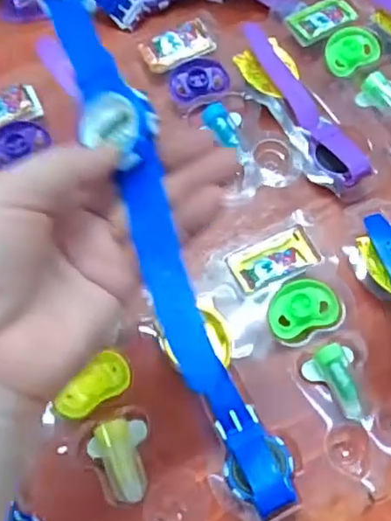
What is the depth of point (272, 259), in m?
0.397
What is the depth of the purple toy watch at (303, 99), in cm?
44.0
